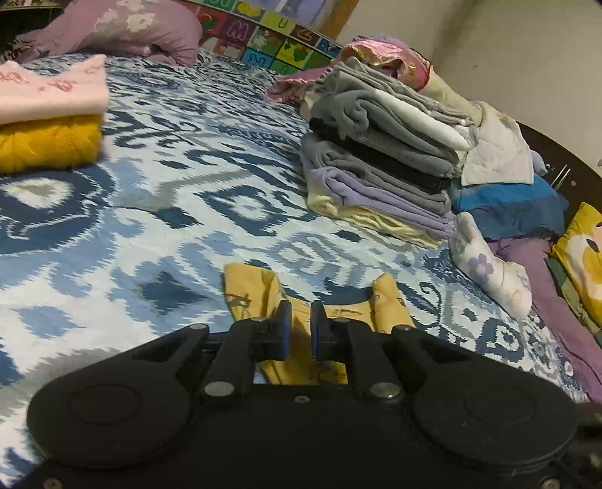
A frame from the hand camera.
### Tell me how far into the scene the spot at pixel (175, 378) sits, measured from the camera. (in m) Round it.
about 0.06 m

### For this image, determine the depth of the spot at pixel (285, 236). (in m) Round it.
about 0.26 m

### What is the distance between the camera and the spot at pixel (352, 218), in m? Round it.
about 0.36 m

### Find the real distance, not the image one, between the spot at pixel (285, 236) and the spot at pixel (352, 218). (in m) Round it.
about 0.13 m

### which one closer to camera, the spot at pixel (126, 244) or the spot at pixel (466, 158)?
the spot at pixel (126, 244)

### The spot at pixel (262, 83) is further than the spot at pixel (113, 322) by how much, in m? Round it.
about 1.05 m

